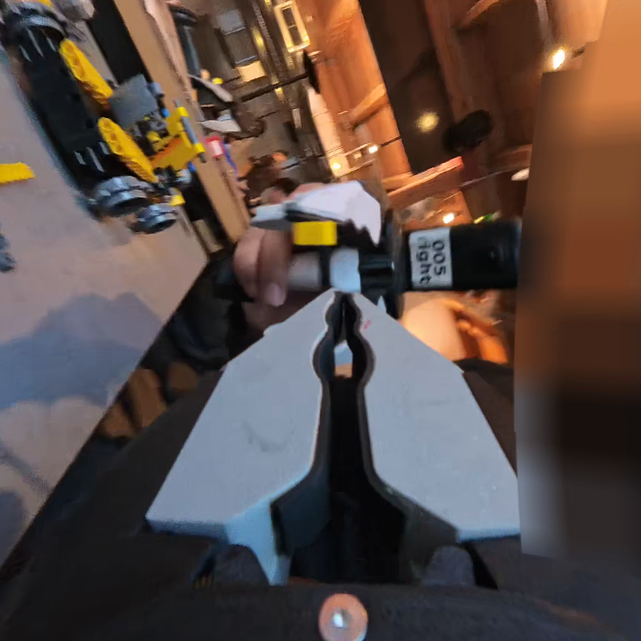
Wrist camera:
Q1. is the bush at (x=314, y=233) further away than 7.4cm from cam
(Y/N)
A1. Y

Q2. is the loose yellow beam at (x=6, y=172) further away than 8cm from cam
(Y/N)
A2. Y

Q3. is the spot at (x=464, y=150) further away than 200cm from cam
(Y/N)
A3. Y

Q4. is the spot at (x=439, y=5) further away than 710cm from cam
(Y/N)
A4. N

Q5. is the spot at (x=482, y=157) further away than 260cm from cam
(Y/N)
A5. Y

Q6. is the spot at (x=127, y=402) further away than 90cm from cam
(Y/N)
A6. N

